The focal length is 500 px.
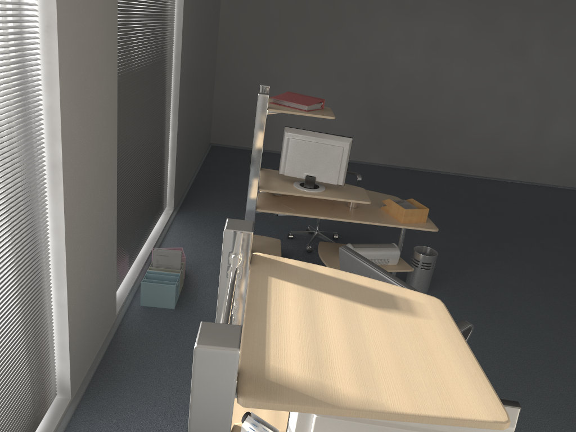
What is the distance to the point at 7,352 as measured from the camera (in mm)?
1994

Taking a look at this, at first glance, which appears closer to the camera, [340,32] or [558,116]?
[340,32]

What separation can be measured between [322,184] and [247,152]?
425cm

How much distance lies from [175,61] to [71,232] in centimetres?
278

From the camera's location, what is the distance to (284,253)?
473 centimetres

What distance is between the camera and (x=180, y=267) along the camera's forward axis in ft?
12.5

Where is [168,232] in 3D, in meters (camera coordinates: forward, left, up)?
(4.83, 1.16, -0.16)

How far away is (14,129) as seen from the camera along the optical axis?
1858 mm

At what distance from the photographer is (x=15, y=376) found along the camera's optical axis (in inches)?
82.5

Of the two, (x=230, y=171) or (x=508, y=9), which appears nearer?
(x=230, y=171)

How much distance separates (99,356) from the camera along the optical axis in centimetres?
303

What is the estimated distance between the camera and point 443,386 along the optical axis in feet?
3.00

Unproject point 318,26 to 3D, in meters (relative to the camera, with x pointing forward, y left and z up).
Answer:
(7.51, -0.46, 2.85)

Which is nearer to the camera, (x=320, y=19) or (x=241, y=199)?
(x=241, y=199)

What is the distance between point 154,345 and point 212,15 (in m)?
4.89

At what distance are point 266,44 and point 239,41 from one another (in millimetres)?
402

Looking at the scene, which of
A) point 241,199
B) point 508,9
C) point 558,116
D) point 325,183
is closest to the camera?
point 325,183

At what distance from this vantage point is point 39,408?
2390mm

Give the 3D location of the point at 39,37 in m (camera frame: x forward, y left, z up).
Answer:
(1.95, 0.98, 0.70)

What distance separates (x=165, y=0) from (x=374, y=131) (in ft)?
15.4

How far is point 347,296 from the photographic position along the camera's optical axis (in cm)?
117

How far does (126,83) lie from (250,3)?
4.74 meters

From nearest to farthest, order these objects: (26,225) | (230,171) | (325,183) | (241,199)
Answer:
1. (26,225)
2. (325,183)
3. (241,199)
4. (230,171)
